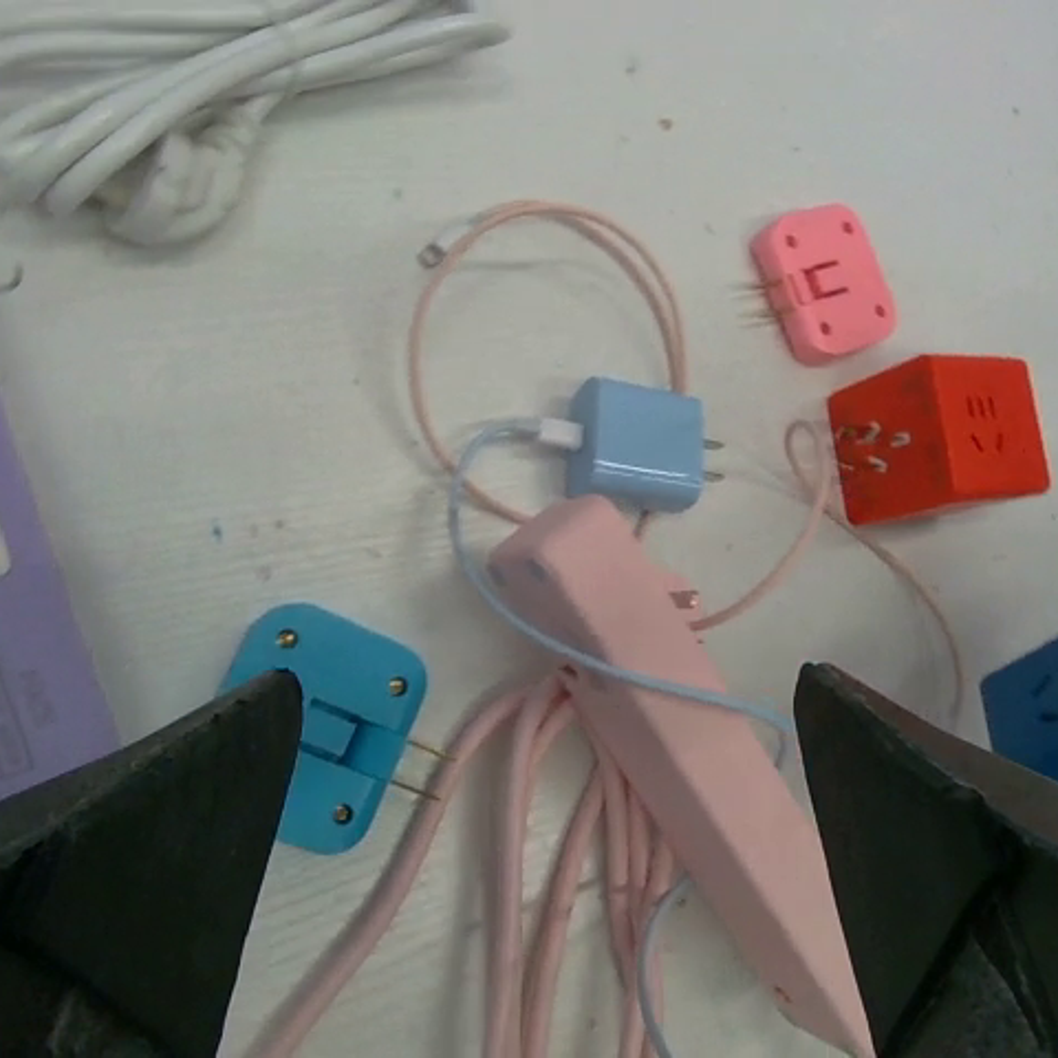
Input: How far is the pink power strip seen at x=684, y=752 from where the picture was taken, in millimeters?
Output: approximately 243 mm
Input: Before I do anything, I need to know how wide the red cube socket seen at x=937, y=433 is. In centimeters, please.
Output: approximately 8.1 cm
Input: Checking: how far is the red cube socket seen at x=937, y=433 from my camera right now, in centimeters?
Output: approximately 32.7 cm
